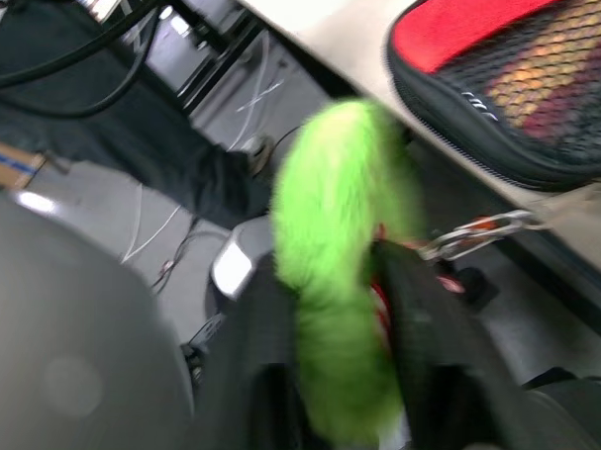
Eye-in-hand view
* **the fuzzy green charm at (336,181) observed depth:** 7.6 centimeters.
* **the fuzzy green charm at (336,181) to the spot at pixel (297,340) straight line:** 3.1 centimeters.
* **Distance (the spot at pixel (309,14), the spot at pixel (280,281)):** 22.1 centimeters.
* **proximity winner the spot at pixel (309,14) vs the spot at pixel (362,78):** The spot at pixel (362,78).
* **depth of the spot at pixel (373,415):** 7.9 centimeters.
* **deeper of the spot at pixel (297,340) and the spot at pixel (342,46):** The spot at pixel (342,46).
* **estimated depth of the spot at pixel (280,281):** 7.6 centimeters.
